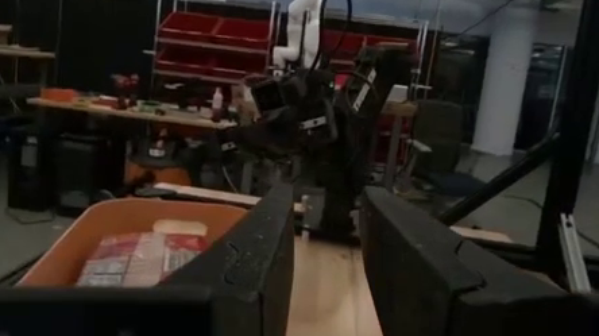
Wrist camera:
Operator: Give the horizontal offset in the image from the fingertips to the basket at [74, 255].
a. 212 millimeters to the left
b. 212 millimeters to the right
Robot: a. 212 millimeters to the left
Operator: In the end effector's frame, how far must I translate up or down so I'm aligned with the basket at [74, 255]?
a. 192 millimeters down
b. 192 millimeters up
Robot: a. 192 millimeters down
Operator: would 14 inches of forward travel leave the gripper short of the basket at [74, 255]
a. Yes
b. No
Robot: b. No
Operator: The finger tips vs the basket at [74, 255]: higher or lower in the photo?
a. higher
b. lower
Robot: a. higher
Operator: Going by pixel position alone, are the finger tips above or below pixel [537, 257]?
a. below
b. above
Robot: b. above
